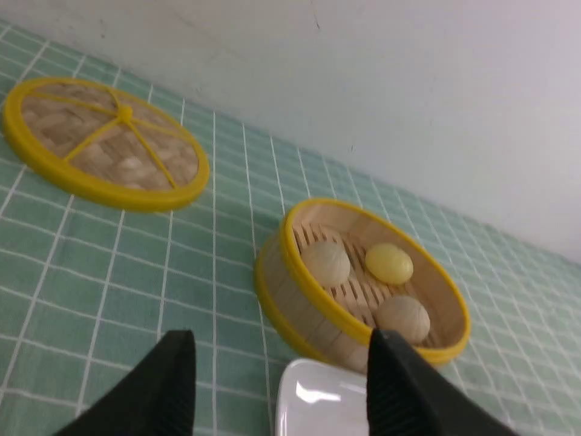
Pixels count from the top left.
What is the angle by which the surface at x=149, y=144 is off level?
around 15 degrees
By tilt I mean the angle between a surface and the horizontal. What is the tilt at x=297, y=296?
around 88 degrees
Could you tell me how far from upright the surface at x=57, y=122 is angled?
around 74 degrees
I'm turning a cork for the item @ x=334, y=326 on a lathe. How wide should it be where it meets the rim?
around 214 mm
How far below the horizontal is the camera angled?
around 28 degrees
